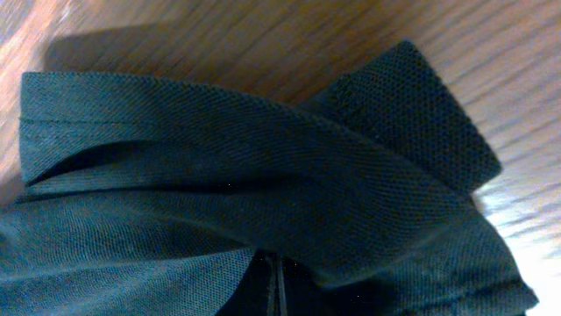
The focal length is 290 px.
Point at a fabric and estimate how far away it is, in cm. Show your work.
Position in the image: (188, 175)
Endpoints: (24, 178), (490, 178)
Apparent size = 490 − 24 = 466 px
Actual size ≈ 14.1 cm
Distance from the camera = focal length × actual size ÷ apparent size = 290 × 14.1 ÷ 466 = 8.8 cm
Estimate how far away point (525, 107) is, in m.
0.067
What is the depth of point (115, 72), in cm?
8.6
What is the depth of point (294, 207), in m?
0.079
